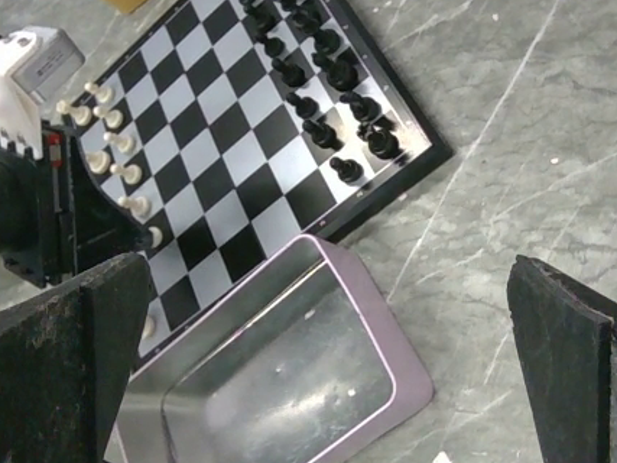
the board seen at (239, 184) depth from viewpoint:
45.5 centimeters
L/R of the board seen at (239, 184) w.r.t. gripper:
left
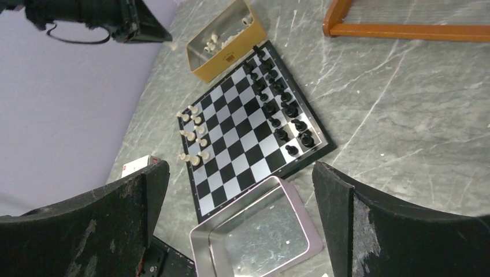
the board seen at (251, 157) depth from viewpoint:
44.5 centimeters
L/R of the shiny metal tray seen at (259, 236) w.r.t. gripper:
right
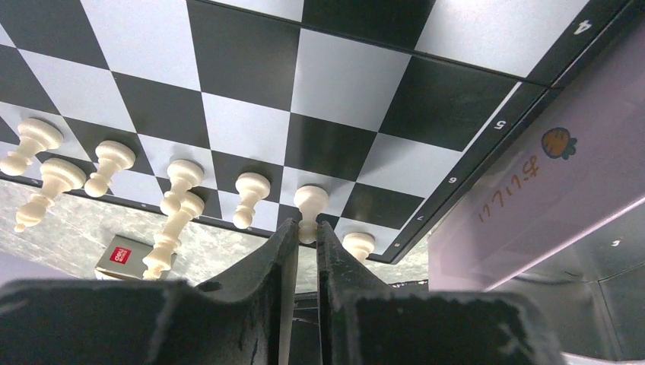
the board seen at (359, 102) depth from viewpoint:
10.7 centimeters
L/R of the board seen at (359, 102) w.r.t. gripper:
right
